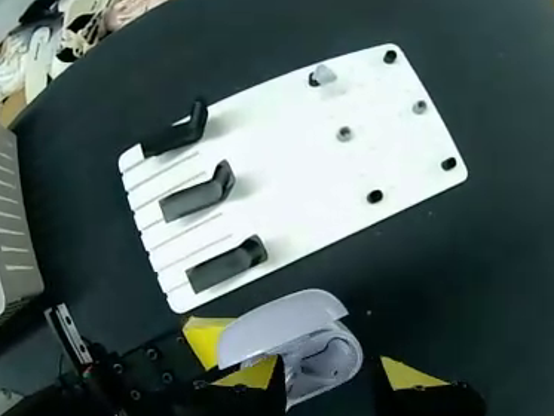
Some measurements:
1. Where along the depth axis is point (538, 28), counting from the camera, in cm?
Point (538, 28) sits about 28.3 centimeters away.
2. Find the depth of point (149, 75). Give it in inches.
Around 11.7 inches.
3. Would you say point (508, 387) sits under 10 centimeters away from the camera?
no
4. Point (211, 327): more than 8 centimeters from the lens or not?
yes
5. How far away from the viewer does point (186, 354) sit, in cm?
11.5 centimeters, roughly.
